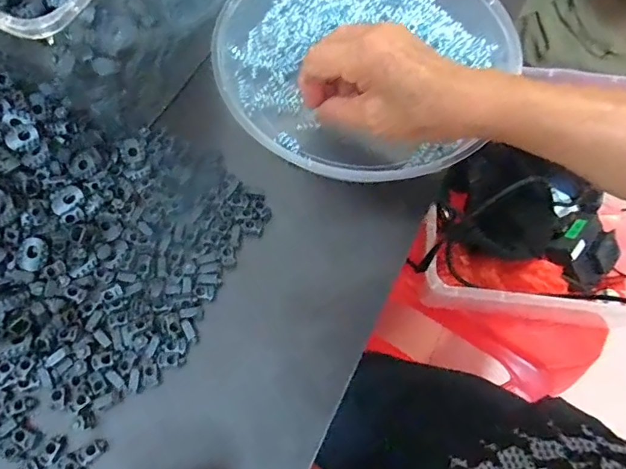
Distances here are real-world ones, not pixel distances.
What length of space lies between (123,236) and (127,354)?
0.081 m

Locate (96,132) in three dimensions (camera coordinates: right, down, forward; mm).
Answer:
(-162, -77, 327)

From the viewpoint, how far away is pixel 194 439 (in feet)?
0.916

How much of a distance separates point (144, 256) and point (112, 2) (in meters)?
0.168

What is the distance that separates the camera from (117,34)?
27.9 centimetres

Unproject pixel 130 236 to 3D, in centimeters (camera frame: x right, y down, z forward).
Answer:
(-12.9, 0.2, 31.3)

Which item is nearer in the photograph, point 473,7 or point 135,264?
point 135,264

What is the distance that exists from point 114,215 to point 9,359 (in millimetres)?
110

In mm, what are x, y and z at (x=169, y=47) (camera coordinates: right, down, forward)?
(-107, -140, 327)

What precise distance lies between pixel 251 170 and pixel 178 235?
7.5cm

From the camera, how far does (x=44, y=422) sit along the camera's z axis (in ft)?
0.901

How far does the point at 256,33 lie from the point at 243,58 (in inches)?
1.27

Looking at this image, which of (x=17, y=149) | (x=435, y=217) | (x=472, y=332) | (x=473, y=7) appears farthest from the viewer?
(x=472, y=332)

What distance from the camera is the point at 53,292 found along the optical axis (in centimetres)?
28.7

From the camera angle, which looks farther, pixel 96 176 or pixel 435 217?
pixel 435 217

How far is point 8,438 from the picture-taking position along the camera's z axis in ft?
0.868

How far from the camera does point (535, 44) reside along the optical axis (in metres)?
0.710

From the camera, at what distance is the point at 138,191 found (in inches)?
12.87

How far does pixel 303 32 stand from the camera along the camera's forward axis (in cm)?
38.1

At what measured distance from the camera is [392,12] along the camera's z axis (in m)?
0.397

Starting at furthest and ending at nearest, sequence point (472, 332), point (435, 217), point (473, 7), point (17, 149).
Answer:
point (472, 332) > point (435, 217) > point (473, 7) > point (17, 149)

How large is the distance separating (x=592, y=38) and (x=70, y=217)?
2.418 ft
